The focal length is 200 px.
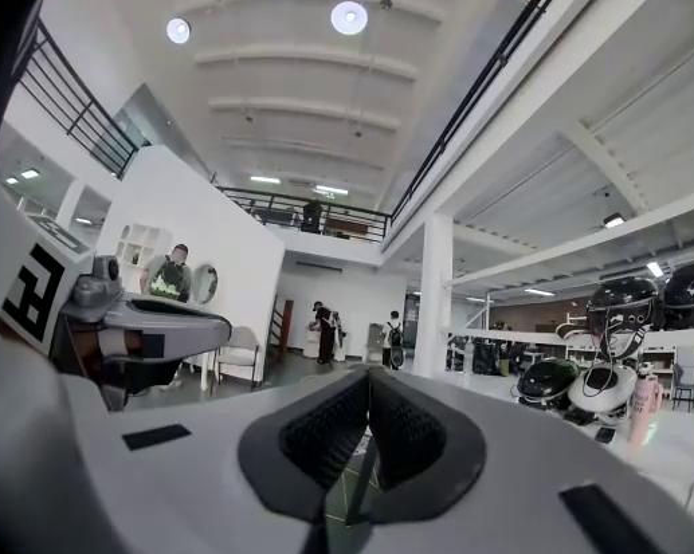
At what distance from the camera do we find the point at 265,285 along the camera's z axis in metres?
2.699

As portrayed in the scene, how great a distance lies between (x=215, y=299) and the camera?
8.296ft

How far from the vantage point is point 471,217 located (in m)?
2.257

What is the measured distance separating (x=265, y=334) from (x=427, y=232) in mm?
2401

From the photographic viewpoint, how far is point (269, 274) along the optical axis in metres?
2.728

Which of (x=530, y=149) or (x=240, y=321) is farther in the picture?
(x=240, y=321)

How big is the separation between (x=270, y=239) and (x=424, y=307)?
222.3cm

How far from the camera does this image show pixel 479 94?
4.555 feet

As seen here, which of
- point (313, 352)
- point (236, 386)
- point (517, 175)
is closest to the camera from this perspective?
point (517, 175)

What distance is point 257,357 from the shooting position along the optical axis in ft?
8.218

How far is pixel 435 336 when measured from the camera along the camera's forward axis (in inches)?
67.57

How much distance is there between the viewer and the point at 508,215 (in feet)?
6.490

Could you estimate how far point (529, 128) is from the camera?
73.4 centimetres

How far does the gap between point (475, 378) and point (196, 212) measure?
3911mm

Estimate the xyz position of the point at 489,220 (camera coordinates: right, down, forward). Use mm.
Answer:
(1848, -736, 2199)

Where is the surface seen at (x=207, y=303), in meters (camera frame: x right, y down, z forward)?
(-1.891, 0.370, 2.492)

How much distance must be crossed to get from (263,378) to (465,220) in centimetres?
363.9

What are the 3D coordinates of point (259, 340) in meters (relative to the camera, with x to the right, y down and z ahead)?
(-1.165, 0.835, 2.566)

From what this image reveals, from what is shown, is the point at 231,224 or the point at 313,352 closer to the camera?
the point at 231,224

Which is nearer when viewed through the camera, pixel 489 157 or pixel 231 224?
pixel 489 157

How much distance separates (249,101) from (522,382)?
6.984 metres

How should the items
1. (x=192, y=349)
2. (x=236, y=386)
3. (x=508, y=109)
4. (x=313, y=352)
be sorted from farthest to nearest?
(x=313, y=352) → (x=236, y=386) → (x=508, y=109) → (x=192, y=349)

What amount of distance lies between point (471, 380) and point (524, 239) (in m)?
2.420
